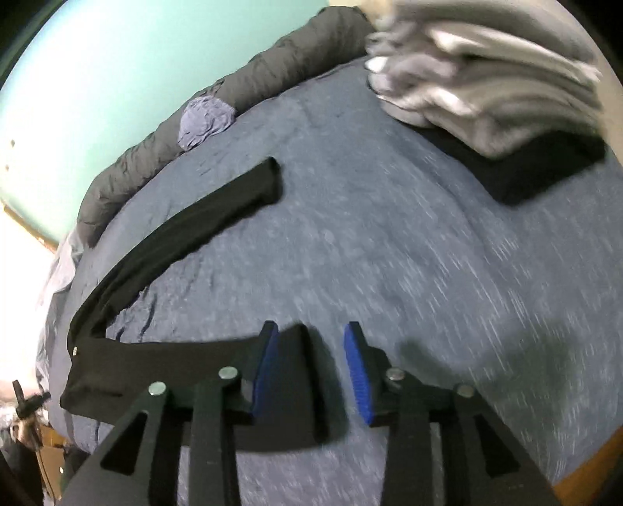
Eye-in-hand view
Prompt: How far off is the spot at x=342, y=315 from whoever took this picture?
A. 13.6 cm B. 9.0 cm C. 20.5 cm
Response: C

Prompt: How far is the spot at x=165, y=182 from where the picture was taken?
A. 26.0 cm B. 43.7 cm C. 73.7 cm
Response: C

Prompt: how far between the spot at x=165, y=182 and the spot at x=381, y=244
A. 132.3 cm B. 85.5 cm C. 204.8 cm
Response: B

Prompt: Quick one: depth of the spot at x=381, y=244?
A. 31.5 cm B. 11.0 cm C. 15.6 cm D. 22.2 cm
Response: D

Prompt: Which is nearest the camera out of the spot at x=499, y=225 and the spot at x=266, y=102?
A. the spot at x=499, y=225 B. the spot at x=266, y=102
Response: A

Prompt: Give an estimate of the distance between the spot at x=416, y=122 and the spot at x=342, y=315.
A. 17.3 cm B. 11.1 cm C. 27.1 cm
Response: C

